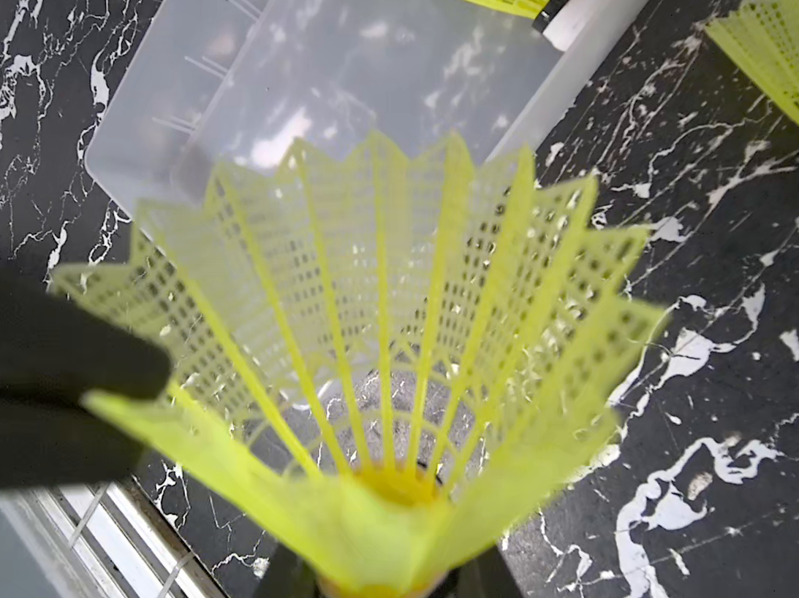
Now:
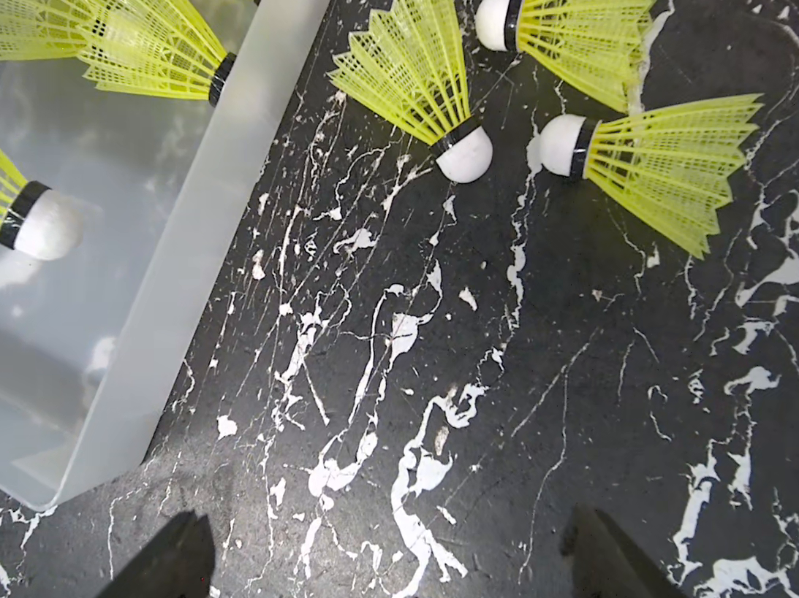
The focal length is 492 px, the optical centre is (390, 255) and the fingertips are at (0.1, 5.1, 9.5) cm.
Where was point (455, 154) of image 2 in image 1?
out of view
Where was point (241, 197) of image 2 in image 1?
[533, 141]
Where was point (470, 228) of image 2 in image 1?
out of view
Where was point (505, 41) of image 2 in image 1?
out of view
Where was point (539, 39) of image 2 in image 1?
out of view
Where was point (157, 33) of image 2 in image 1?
out of view
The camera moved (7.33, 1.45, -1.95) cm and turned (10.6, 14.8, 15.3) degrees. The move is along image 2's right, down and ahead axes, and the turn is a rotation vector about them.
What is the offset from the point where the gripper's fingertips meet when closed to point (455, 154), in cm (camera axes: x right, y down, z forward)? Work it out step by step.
In image 1: out of view, so can't triangulate
Estimated depth: about 22.3 cm
Right of the camera: about 3.0 cm
Down from the camera: about -4.3 cm
Offset = (right, down, depth) - fingertips = (3.0, -4.3, 22.3) - (0.1, 5.1, 9.5) = (2.9, -9.4, 12.8) cm
Would the fingertips close on that exact spot? no
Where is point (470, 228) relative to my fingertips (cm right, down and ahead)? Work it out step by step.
In image 1: out of view, so can't triangulate
Estimated depth: about 24.3 cm
Right of the camera = (x - centre x) * depth / focal length = (470 - 390) * 24.3 / 492 = 4.0 cm
Down from the camera = (y - centre y) * depth / focal length = (228 - 255) * 24.3 / 492 = -1.3 cm
Offset = (right, down, depth) - fingertips = (4.0, -1.3, 24.3) - (0.1, 5.1, 9.5) = (3.9, -6.4, 14.8) cm
Would the fingertips close on that exact spot? no
